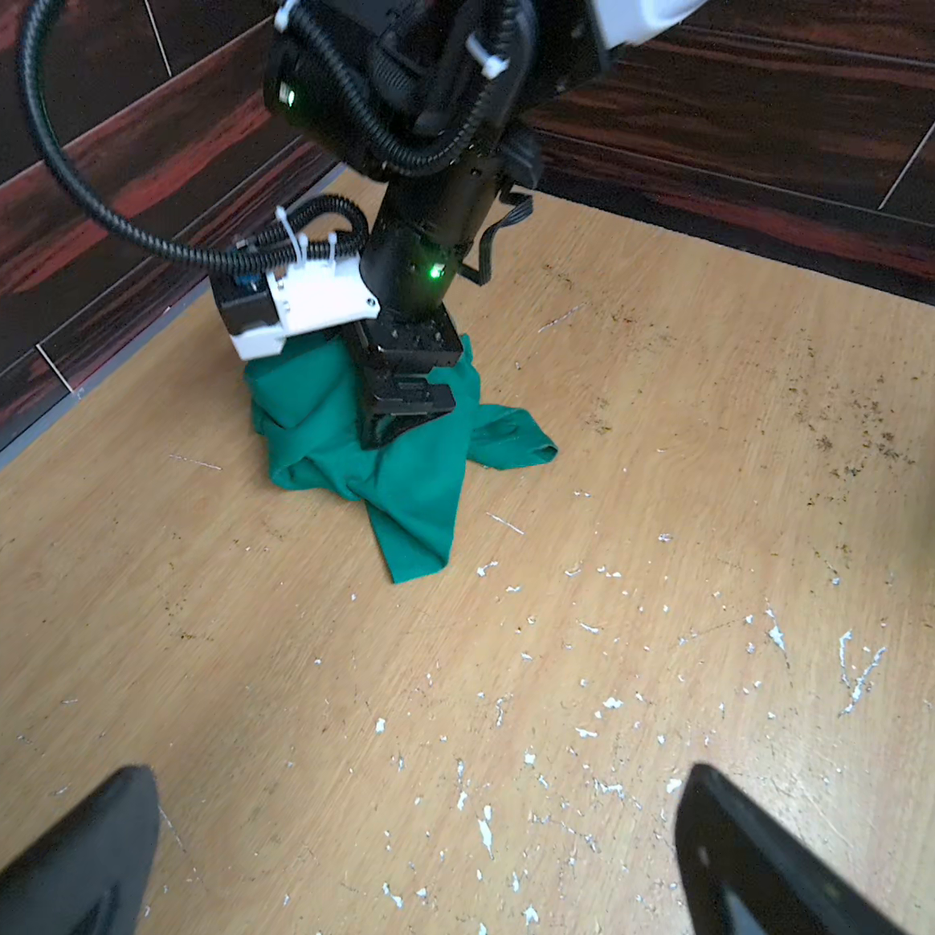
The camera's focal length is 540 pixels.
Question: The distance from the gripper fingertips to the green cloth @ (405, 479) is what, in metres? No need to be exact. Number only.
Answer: 0.31

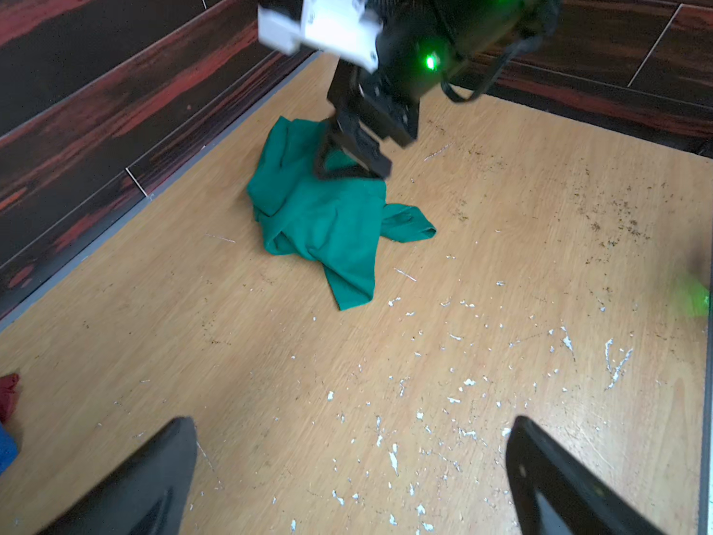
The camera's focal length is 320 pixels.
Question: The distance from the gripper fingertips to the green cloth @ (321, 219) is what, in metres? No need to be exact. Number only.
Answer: 0.32

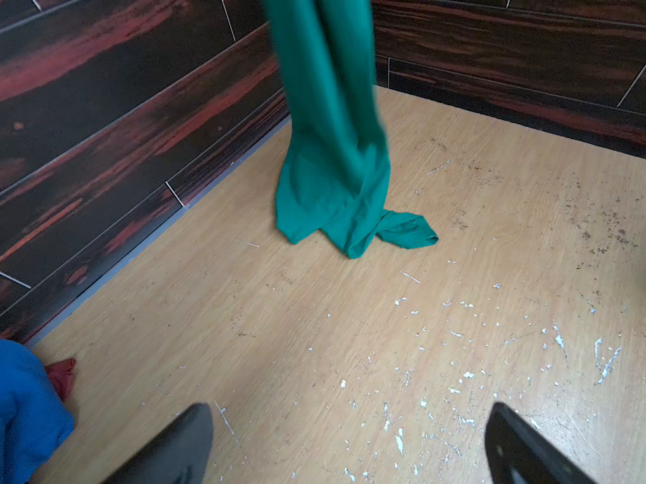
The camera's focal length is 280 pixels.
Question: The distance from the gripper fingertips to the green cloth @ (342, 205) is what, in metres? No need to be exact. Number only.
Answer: 0.38

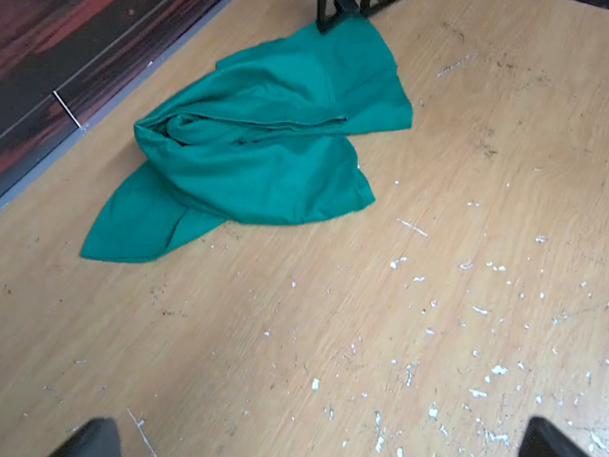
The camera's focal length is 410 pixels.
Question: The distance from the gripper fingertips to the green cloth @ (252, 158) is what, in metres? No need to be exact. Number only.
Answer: 0.33

